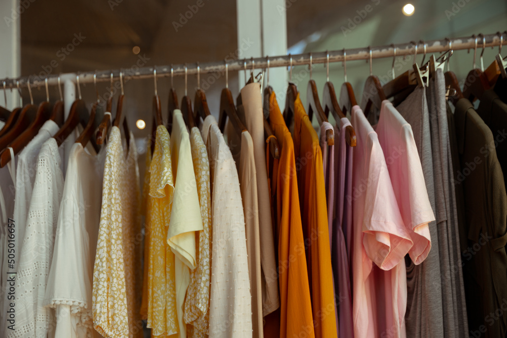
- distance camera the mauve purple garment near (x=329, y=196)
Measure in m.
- 1.39 metres
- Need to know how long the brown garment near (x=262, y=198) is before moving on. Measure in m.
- 0.55 metres
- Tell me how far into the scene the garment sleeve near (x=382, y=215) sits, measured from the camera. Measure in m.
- 1.28 metres
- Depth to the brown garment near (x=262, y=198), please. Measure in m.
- 1.39 metres
